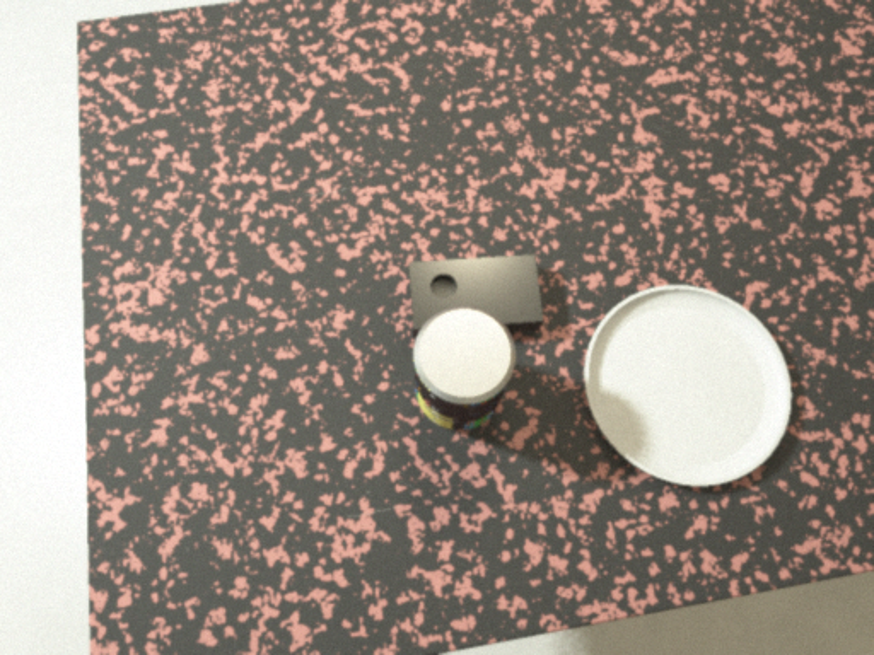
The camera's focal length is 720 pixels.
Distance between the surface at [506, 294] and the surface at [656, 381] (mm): 151
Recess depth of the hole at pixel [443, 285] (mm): 14
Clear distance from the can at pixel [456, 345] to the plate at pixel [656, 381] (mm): 70
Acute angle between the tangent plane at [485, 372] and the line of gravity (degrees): 90
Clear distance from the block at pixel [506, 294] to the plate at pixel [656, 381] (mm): 44
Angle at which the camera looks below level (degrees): 71
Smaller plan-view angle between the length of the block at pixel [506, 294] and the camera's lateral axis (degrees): 4
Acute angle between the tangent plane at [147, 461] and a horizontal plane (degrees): 0
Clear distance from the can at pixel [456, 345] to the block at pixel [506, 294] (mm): 11
